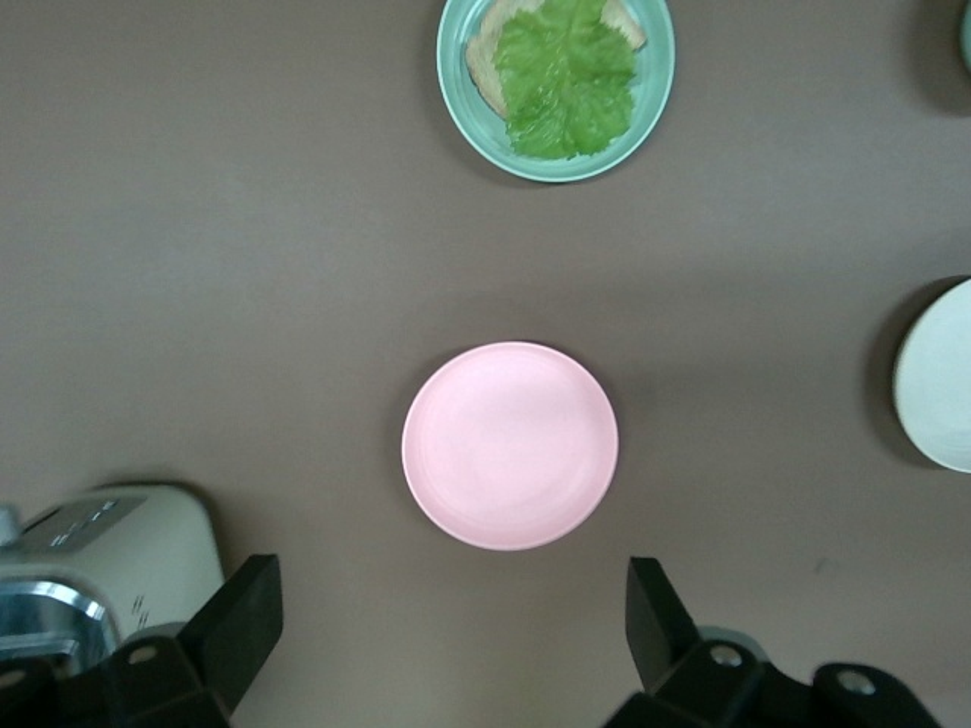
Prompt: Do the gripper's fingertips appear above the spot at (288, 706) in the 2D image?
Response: yes

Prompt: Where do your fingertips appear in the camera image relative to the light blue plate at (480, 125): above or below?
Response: below

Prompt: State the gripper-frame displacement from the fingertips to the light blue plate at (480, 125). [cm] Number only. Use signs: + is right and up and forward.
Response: 0.1, 24.2, 36.2

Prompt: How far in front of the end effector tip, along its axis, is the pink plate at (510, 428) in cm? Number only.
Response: 39.4

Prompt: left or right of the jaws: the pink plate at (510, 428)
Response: right

